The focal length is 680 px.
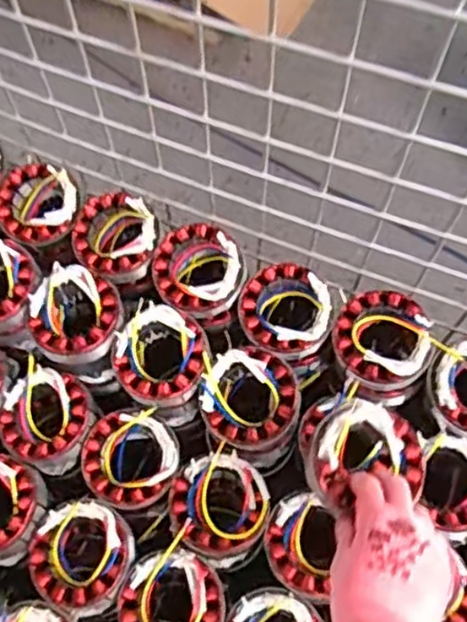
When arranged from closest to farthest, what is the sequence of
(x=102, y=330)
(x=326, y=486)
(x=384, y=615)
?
1. (x=384, y=615)
2. (x=326, y=486)
3. (x=102, y=330)

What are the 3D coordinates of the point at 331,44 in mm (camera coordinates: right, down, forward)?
(199, -545, 1365)

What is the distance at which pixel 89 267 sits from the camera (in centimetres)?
64.2

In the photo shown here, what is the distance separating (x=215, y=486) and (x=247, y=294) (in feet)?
0.62

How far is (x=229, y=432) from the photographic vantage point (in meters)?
0.60

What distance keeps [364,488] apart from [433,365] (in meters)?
0.16

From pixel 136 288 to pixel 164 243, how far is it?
6.4 cm

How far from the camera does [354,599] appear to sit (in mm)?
439

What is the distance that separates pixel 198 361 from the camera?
0.61m

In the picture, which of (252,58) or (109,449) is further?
(252,58)

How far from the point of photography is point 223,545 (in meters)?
0.59

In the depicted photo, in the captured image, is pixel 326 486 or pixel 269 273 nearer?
pixel 326 486

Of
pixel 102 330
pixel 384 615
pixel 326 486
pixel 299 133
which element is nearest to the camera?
pixel 384 615

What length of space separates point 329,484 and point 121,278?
27.7 centimetres

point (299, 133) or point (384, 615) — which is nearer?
point (384, 615)

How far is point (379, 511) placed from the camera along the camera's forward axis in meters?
0.47

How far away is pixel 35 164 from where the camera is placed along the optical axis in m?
0.68

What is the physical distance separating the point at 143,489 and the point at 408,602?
0.26 metres

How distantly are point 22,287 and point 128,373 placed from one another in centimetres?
13.2

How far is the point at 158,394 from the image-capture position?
603mm

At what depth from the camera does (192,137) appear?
1249 mm

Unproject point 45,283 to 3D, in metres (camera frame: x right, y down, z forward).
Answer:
(-0.175, -0.025, 0.620)

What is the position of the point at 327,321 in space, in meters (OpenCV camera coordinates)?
(0.084, 0.009, 0.616)
